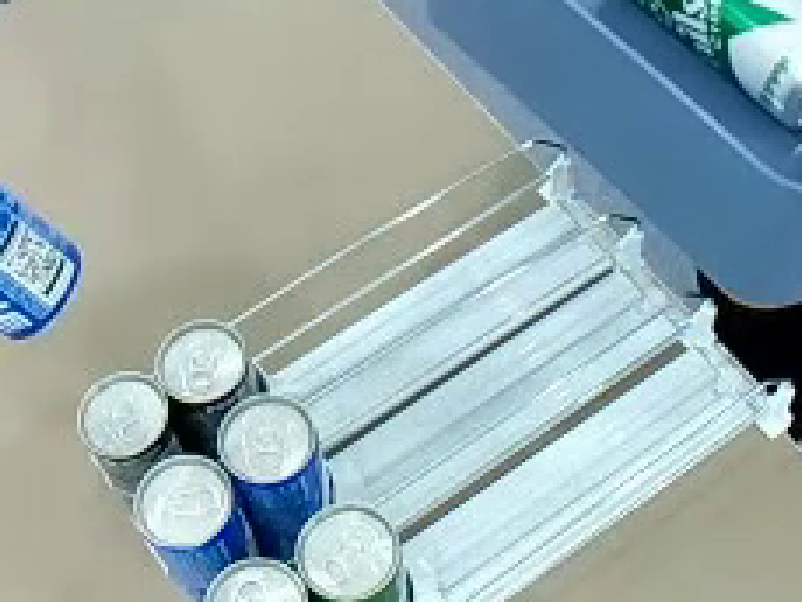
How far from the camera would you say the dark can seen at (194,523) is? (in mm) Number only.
622
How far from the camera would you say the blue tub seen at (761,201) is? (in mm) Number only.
501
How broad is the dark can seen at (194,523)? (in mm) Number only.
47
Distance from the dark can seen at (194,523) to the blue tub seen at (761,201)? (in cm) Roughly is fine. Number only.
32
